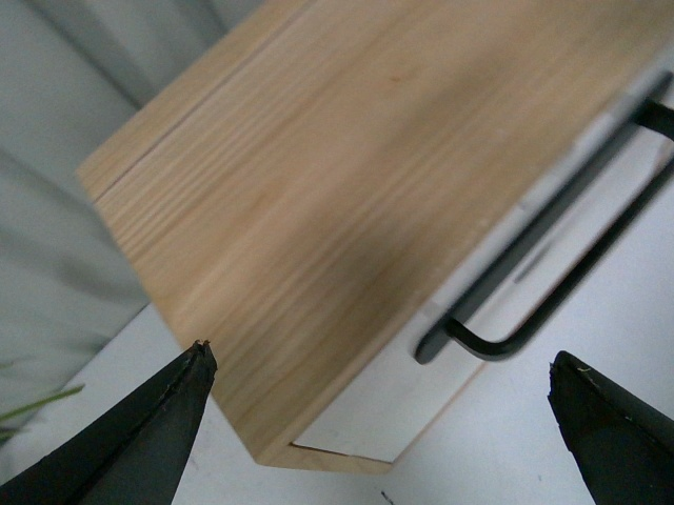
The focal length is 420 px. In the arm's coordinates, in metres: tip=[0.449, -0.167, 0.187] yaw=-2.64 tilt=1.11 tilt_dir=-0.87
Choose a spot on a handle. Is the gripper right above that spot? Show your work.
Handle: at (654, 116)
Spot straight below the gripper: (477, 462)
Error right in the image ≈ 0.116 m
Error up in the image ≈ 0.122 m
Image right, in the arm's axes = (cos(yaw), sin(yaw)) = (cos(-2.64), sin(-2.64)) = (-0.877, -0.481)
Image up, in the arm's axes = (-sin(yaw), cos(yaw)) = (0.481, -0.877)
Move = error right × image right + error up × image up = 0.116 × (-0.877, -0.481) + 0.122 × (0.481, -0.877) = (-0.043, -0.163) m
Goal = tip + move = (0.449, -0.167) + (-0.043, -0.163) = (0.406, -0.330) m
Length of the move = √((-0.043)² + (-0.163)²) = 0.169 m
Lined up (within 0.02 m)? 0.169 ≥ 0.02, so no
